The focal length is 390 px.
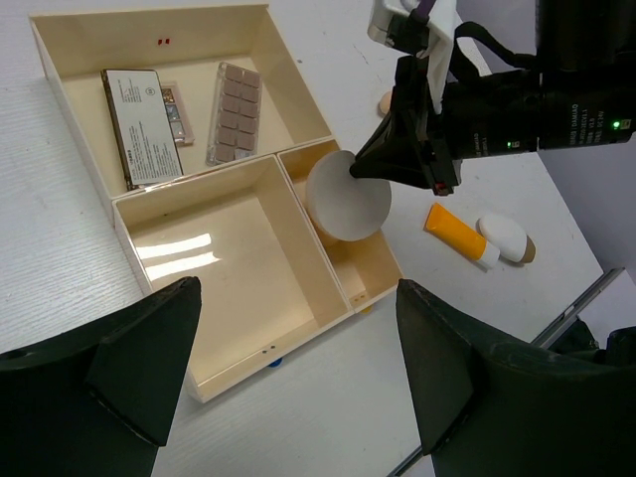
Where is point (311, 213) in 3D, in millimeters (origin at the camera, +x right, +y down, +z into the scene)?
(1, -28, 373)

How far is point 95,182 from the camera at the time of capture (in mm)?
341

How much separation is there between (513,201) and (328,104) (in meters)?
0.338

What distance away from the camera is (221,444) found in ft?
1.130

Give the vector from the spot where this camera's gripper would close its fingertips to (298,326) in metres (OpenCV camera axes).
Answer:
(-0.007, 0.070, 0.255)

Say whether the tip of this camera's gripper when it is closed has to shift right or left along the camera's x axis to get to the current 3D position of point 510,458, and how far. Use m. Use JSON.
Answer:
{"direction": "right", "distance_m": 0.041}

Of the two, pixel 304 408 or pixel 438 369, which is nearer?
pixel 438 369

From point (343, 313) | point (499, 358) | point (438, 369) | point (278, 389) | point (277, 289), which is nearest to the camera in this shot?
point (499, 358)

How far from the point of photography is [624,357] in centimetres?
44.3

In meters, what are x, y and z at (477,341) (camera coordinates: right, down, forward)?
(0.037, 0.022, 0.085)

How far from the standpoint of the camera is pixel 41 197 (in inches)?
13.33

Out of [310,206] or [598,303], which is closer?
[310,206]

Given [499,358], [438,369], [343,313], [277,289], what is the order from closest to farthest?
[499,358] < [438,369] < [343,313] < [277,289]

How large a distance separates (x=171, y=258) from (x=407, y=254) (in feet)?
0.935

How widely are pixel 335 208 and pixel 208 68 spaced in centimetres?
23.1

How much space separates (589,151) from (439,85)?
59.0 cm

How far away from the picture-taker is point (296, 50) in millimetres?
516

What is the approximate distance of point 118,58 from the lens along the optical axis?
15.16 inches

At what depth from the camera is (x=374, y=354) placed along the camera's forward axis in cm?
43.5

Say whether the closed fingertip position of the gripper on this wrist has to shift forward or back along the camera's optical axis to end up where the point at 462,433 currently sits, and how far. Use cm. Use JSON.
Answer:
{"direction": "back", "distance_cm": 6.6}

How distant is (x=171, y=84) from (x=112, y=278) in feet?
0.704

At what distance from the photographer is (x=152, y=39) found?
38.5 centimetres

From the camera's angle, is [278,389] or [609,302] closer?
[278,389]

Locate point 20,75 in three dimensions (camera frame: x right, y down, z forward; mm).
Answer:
(-270, -156, 360)

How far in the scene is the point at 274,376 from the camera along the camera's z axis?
0.381 meters

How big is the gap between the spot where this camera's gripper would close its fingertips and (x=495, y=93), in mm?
201

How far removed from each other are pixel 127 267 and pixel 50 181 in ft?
0.336
